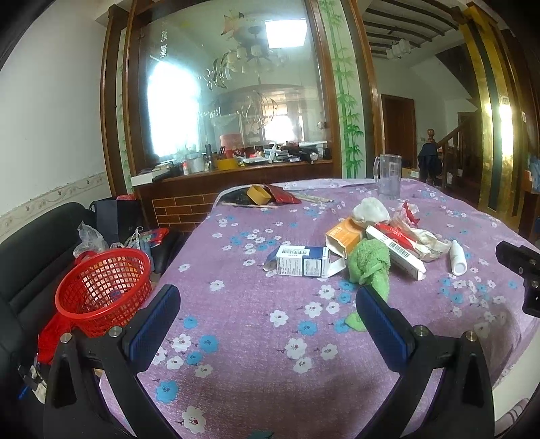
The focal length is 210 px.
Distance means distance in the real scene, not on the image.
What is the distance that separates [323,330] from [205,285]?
186 mm

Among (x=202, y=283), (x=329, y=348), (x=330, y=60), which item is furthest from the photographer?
(x=330, y=60)

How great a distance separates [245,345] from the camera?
19.5 cm

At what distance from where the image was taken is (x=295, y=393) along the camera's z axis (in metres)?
0.136

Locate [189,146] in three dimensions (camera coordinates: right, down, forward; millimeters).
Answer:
(-507, -506, 1188)

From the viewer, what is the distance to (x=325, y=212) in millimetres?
545

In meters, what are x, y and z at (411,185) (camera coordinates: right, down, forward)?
(0.595, -0.167, 0.705)

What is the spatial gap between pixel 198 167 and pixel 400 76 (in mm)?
5170

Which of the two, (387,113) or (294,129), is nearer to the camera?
(294,129)

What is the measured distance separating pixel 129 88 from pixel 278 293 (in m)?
1.515

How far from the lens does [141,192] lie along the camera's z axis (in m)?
1.148

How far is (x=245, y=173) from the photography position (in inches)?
40.01

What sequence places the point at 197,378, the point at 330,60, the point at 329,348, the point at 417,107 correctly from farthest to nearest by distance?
the point at 417,107 > the point at 330,60 > the point at 329,348 > the point at 197,378

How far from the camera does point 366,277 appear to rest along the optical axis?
22.5 cm

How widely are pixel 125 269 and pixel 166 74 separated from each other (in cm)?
139.2

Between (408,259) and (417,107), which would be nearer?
(408,259)

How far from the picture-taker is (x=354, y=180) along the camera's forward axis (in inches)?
32.55

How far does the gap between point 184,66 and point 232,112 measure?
51.9 cm

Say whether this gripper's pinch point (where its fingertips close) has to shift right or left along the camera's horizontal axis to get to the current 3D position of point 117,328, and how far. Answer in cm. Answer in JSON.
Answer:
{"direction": "left", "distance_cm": 6.3}

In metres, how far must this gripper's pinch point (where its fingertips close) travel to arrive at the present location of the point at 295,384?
0.112

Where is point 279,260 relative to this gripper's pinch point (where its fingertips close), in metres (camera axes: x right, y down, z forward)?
(0.016, 0.017, 0.172)

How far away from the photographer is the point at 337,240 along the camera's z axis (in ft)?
1.101

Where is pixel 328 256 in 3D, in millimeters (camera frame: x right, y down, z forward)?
(87, 45, 291)

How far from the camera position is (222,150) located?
3.573 feet

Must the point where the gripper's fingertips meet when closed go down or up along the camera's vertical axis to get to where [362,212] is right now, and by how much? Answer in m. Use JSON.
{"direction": "up", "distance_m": 0.057}

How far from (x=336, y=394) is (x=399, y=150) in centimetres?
524.6

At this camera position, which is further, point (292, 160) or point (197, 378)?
point (292, 160)
